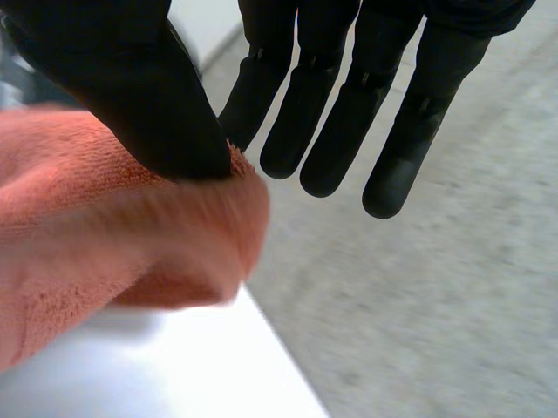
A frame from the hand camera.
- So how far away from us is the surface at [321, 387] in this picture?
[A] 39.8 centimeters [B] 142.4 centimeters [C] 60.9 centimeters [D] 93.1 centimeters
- C
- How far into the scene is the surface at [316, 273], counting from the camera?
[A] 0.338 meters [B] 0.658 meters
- B
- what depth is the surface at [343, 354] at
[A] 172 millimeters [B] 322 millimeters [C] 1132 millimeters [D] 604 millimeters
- D
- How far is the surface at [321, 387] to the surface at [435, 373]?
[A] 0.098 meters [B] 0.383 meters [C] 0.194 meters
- C
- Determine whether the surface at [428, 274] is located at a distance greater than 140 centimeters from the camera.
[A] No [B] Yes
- A
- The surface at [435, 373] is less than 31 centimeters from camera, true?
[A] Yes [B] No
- B
